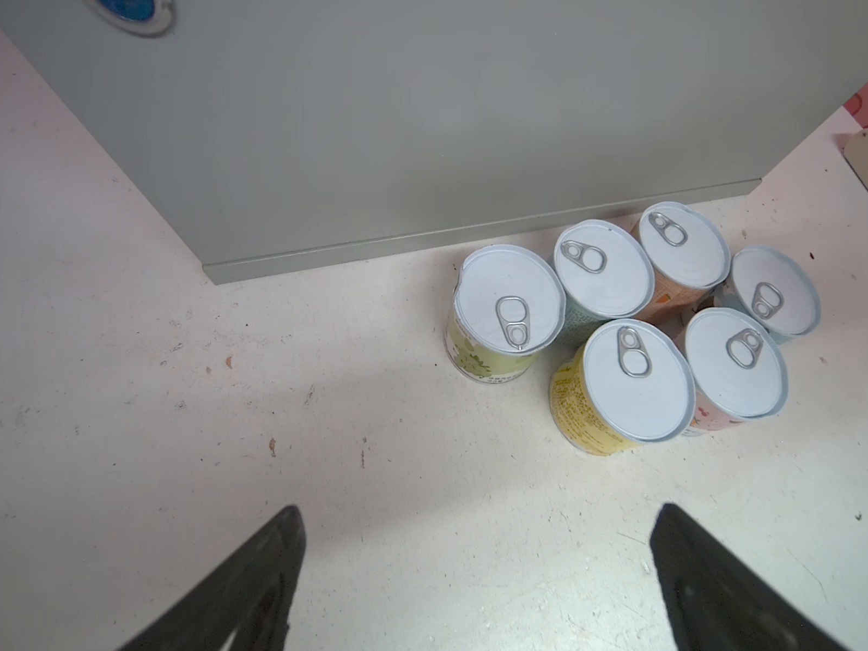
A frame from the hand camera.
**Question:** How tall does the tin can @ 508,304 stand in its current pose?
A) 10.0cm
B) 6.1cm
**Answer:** B

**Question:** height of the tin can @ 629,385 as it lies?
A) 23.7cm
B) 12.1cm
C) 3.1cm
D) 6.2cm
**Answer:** D

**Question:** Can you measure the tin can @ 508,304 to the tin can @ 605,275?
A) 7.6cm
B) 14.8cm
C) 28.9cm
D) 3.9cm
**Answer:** A

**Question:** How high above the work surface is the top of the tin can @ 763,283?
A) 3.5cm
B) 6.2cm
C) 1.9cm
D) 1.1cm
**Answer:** B

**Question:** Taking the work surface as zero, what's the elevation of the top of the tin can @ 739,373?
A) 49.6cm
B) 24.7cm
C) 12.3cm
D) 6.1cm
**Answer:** D

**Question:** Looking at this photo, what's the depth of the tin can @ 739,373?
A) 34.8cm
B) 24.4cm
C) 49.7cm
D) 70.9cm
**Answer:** B

